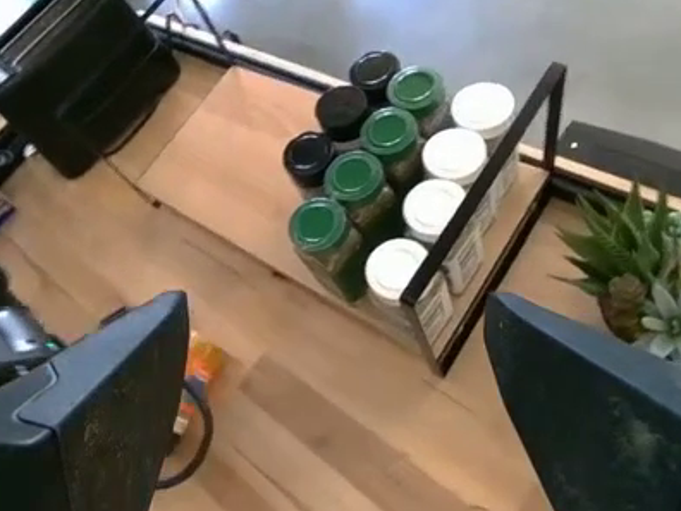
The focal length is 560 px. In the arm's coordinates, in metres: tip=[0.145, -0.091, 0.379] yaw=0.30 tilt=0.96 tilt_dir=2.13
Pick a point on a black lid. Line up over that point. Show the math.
Black lid: pixel (343, 102)
Going straight down, the gripper lands at: (473, 502)
Error right in the picture ≈ -0.047 m
Error up in the picture ≈ 0.282 m
Picture right, in the arm's axes = (cos(yaw), sin(yaw)) = (cos(0.30), sin(0.30)) = (0.955, 0.296)
Picture up, in the arm's axes = (-sin(yaw), cos(yaw)) = (-0.296, 0.955)
Move = error right · picture right + error up · picture up = -0.047 · (0.955, 0.296) + 0.282 · (-0.296, 0.955) = (-0.128, 0.255) m
Target = tip + move = (0.145, -0.091) + (-0.128, 0.255) = (0.017, 0.164) m
Length of the move = √((-0.128)² + 0.255²) = 0.285 m
Lined up already (within 0.02 m)? 0.285 ≥ 0.02, so no
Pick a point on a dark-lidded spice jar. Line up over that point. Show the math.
Dark-lidded spice jar: pixel (389, 138)
Going straight down, the gripper lands at: (473, 502)
Error right in the picture ≈ -0.013 m
Error up in the picture ≈ 0.239 m
Picture right, in the arm's axes = (cos(yaw), sin(yaw)) = (cos(0.30), sin(0.30)) = (0.955, 0.296)
Picture up, in the arm's axes = (-sin(yaw), cos(yaw)) = (-0.296, 0.955)
Move = error right · picture right + error up · picture up = -0.013 · (0.955, 0.296) + 0.239 · (-0.296, 0.955) = (-0.083, 0.224) m
Target = tip + move = (0.145, -0.091) + (-0.083, 0.224) = (0.062, 0.133) m
Length of the move = √((-0.083)² + 0.224²) = 0.239 m
Lined up already (within 0.02 m)? 0.239 ≥ 0.02, so no
